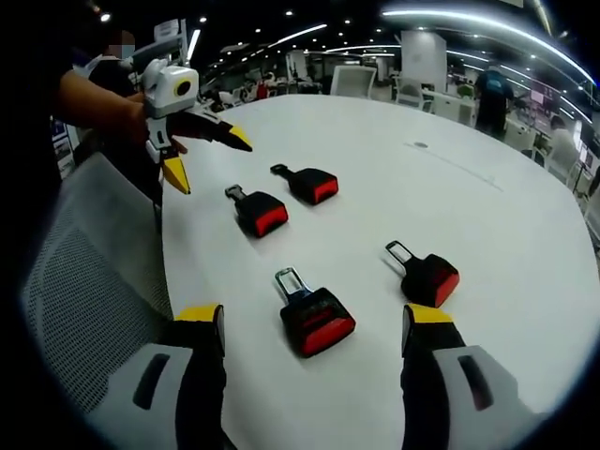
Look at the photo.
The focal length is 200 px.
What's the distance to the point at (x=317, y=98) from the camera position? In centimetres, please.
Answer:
118 cm.
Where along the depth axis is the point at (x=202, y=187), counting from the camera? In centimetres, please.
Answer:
38 cm, roughly.
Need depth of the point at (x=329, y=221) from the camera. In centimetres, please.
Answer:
Its depth is about 26 cm.
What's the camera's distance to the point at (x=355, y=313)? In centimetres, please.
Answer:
16 cm from the camera.
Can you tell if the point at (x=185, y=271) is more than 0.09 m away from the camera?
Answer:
Yes.
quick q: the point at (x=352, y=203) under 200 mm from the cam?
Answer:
No.
